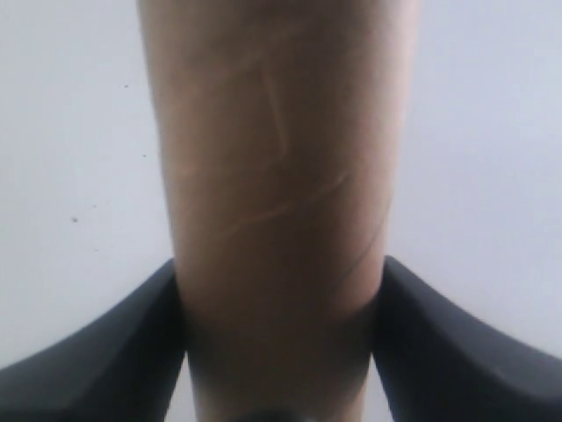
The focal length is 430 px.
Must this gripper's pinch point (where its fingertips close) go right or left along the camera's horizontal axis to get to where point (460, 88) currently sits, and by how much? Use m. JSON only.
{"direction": "right", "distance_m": 0.214}

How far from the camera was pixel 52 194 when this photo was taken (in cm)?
50.6

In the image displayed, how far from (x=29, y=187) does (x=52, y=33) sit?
0.572 feet

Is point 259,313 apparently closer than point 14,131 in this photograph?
Yes

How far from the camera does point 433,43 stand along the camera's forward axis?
0.497 m

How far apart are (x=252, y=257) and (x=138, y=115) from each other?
46.1 centimetres

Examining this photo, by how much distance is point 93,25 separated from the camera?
486 mm

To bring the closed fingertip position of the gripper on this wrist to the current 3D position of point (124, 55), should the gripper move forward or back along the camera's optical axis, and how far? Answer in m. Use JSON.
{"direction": "forward", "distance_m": 0.377}

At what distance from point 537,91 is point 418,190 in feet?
0.580

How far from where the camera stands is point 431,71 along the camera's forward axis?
1.675ft

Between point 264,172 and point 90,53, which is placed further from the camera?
point 90,53

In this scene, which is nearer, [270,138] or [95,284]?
[270,138]

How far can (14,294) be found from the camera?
0.513 meters

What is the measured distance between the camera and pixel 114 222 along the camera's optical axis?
51.9cm

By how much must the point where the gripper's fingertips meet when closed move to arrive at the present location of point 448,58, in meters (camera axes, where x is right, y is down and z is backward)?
(0.193, -0.185, -0.383)

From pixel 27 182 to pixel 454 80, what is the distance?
20.10 inches

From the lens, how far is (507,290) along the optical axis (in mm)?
618

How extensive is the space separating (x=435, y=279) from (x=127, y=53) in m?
0.491

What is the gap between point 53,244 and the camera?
20.16 inches

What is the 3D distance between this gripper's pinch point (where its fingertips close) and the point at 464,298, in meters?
0.575

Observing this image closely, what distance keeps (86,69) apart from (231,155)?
18.95 inches

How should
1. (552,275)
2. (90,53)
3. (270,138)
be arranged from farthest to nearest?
(552,275) → (90,53) → (270,138)

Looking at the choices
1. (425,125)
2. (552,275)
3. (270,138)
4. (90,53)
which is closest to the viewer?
(270,138)

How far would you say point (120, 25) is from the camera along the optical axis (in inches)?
19.31

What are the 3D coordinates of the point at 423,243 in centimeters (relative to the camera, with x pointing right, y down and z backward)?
(19.5, 7.0, -58.5)

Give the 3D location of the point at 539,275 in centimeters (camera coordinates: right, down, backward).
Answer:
(36.6, 11.8, -61.4)

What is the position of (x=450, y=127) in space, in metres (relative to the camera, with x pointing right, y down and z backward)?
(0.212, -0.080, -0.541)
